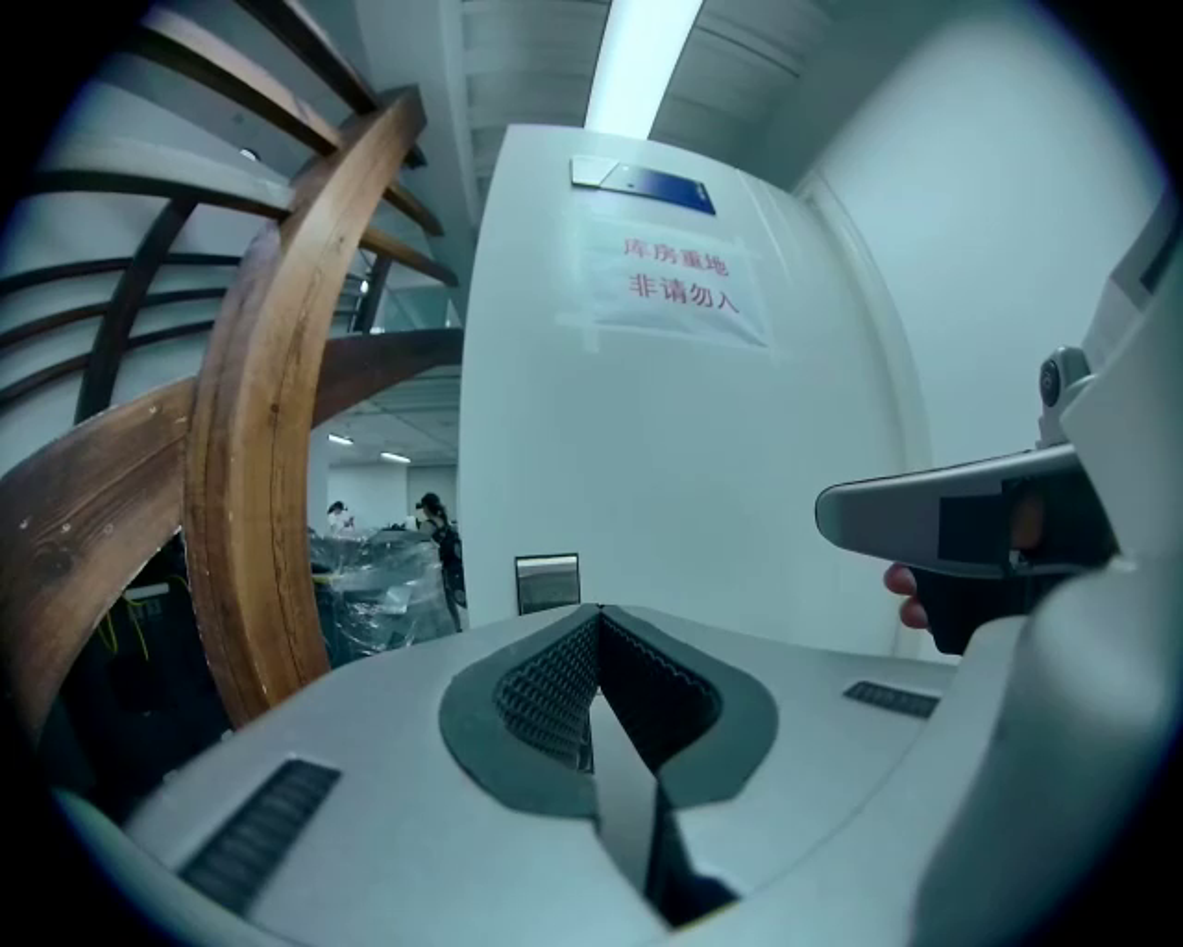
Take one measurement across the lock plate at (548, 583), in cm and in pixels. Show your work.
Real span ≈ 6.7 cm
Opposite edges: (517, 585), (579, 582)
Span in the image = √((579 - 517)² + (585 - 582)²) = 62 px
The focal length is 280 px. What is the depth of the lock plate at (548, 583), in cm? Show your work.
Distance = focal length · real span / span in the image = 280 · 6.7 / 62 = 30.3 cm
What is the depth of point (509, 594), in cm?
27.8
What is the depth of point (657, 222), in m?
0.366
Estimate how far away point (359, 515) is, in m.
3.105
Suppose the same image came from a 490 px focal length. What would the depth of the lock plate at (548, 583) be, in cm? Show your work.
Distance = focal length · real span / span in the image = 490 · 6.7 / 62 = 53.0 cm
